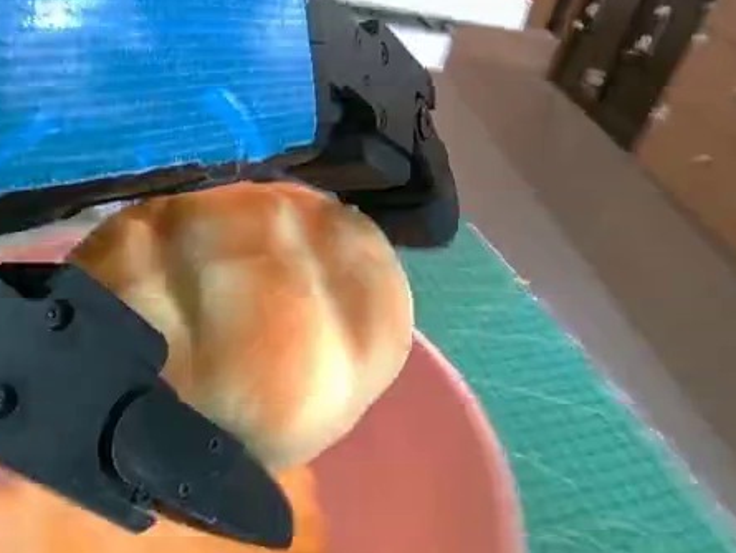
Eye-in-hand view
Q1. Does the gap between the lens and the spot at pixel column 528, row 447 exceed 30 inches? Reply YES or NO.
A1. NO.

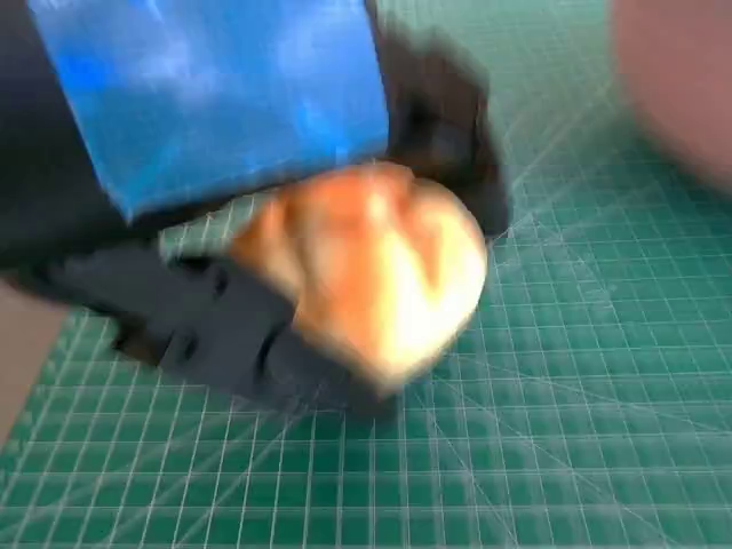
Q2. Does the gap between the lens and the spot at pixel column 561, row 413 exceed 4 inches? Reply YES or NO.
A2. YES.

